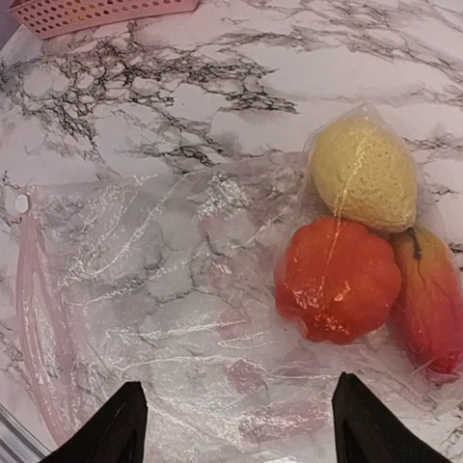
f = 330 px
From the camera's view, which side of the gripper, left or right, is opposite the side the cream-yellow fruit at (361, 168) is on?
Left.
If a scanner read this picture from top to bottom, which of the orange-red fruit at (338, 275) or the cream-yellow fruit at (361, 168) would get scanned first?
The cream-yellow fruit.
